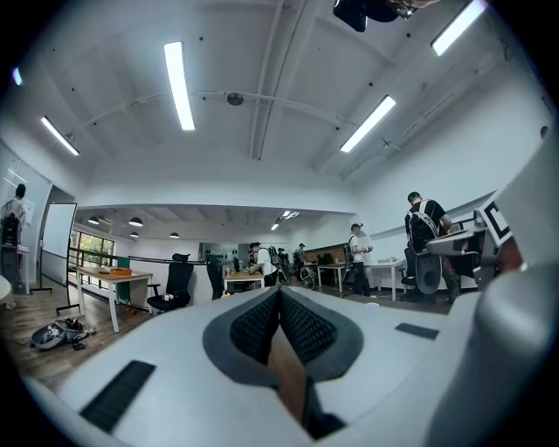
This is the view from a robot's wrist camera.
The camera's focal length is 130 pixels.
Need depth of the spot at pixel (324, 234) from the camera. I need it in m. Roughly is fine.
5.33 metres
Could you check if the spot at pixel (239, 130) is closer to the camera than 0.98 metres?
nope
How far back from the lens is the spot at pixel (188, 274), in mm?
1816 millimetres
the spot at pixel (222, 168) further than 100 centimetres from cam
yep
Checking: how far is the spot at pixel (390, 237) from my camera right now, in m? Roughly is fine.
2.60 metres
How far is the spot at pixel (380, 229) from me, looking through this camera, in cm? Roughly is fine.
282 centimetres
